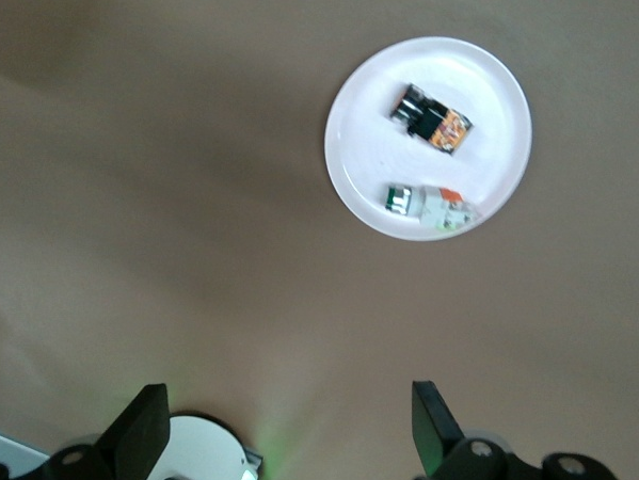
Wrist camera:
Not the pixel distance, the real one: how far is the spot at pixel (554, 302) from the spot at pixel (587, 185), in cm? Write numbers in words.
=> Thirteen centimetres.
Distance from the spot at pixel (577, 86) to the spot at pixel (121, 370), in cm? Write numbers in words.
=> Sixty-two centimetres.
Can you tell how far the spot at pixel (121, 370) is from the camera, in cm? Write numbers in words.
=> Fifty-six centimetres.
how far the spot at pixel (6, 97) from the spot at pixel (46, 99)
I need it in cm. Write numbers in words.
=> Five centimetres.
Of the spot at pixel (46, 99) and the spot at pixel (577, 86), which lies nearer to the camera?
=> The spot at pixel (577, 86).
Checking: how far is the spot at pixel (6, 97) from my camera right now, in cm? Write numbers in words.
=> Forty-three centimetres.
